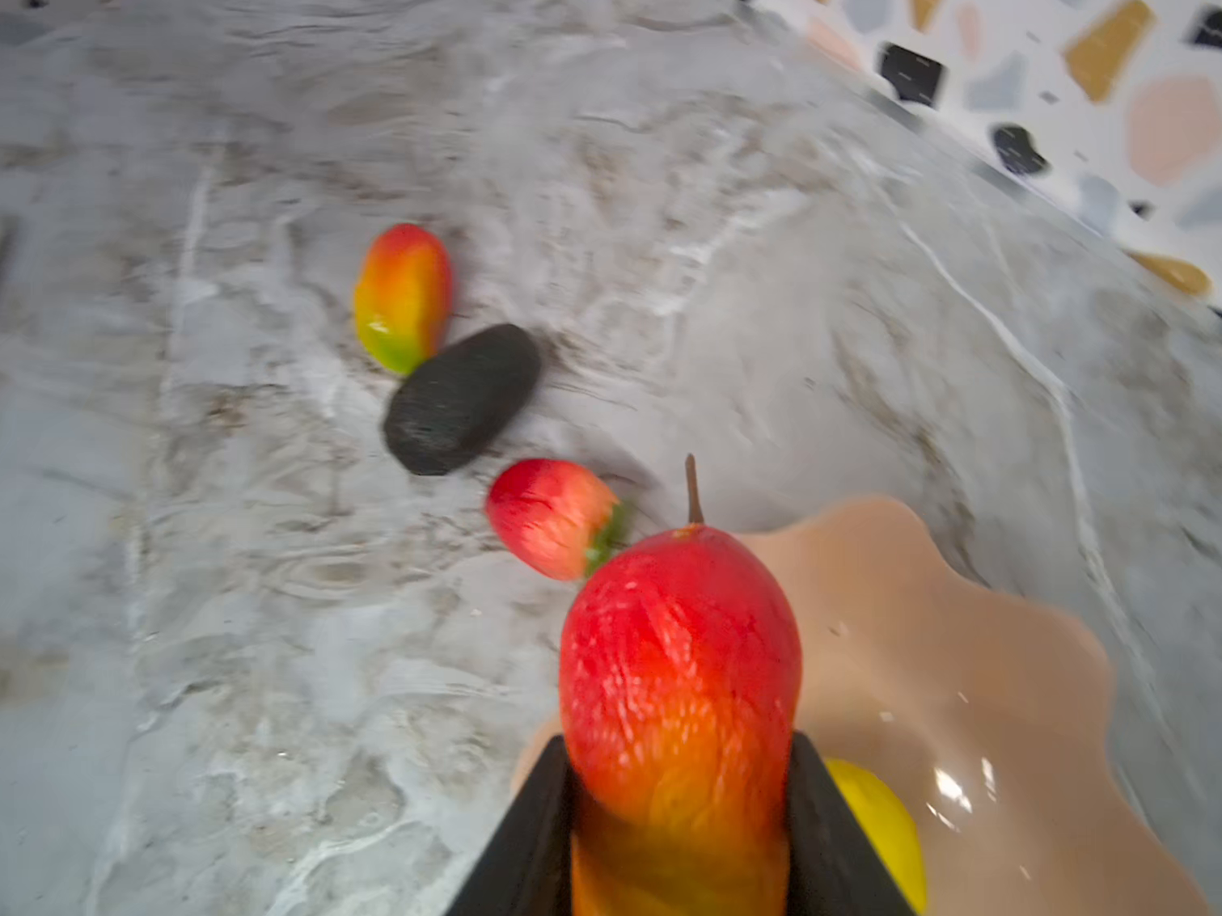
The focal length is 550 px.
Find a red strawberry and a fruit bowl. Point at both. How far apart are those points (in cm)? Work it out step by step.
Red strawberry: at (557, 515), depth ≈ 25.0 cm
Fruit bowl: at (957, 681), depth ≈ 25.4 cm
Offset in the image plane ≈ 19.9 cm
Depth offset = 25.4 − 25.0 = 0.4 cm
Straight-line distance = √(offset in the image plane² + depth offset²) = √(19.9² + 0.4²) = 19.9 cm
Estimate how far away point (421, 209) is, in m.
0.359
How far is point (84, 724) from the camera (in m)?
0.250
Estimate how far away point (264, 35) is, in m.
0.402
